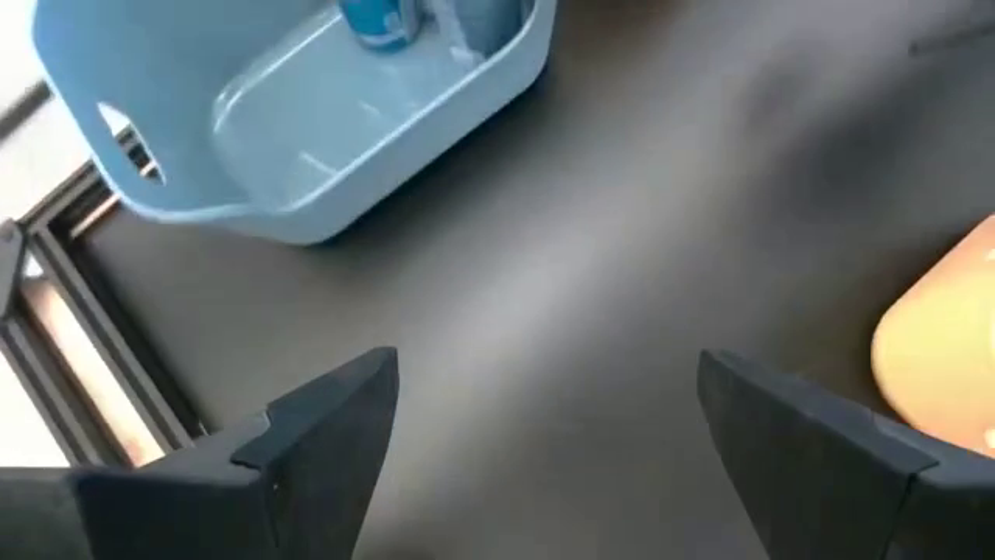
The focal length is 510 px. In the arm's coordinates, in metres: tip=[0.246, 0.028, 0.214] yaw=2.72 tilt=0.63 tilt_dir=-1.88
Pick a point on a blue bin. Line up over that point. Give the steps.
Blue bin: at (311, 125)
Going straight down, the gripper lands at: (548, 410)
Gap right in the picture ≈ -0.166 m
Gap up in the picture ≈ 0.202 m
Picture right, in the arm's axes = (cos(yaw), sin(yaw)) = (cos(2.72), sin(2.72)) = (-0.912, 0.409)
Picture up, in the arm's axes = (-sin(yaw), cos(yaw)) = (-0.409, -0.912)
Move = gap right × picture right + gap up × picture up = -0.166 × (-0.912, 0.409) + 0.202 × (-0.409, -0.912) = (0.069, -0.252) m
Target = tip + move = (0.246, 0.028) + (0.069, -0.252) = (0.315, -0.224) m
Distance to move = √(0.069² + (-0.252)²) = 0.261 m
Already lined up (within 0.02 m)? 0.261 ≥ 0.02, so no
